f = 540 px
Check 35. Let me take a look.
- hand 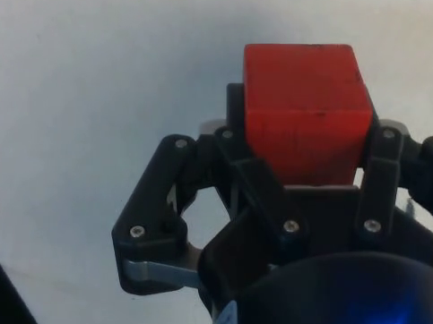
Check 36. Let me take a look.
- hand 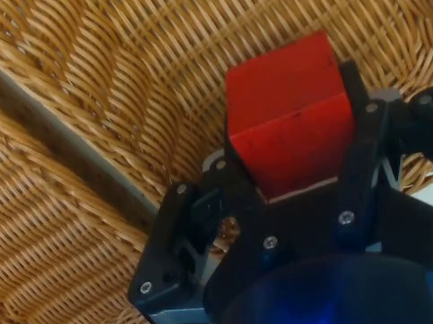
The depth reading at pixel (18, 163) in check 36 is 276 millimetres.
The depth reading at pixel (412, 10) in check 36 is 286 millimetres.
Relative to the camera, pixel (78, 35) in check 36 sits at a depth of 277 millimetres.
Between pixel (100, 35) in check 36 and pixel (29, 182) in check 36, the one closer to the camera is pixel (100, 35) in check 36.
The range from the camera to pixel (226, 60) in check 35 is 360 millimetres.
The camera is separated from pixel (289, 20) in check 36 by 288 millimetres.
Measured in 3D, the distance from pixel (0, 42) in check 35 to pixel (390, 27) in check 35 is 248 millimetres.
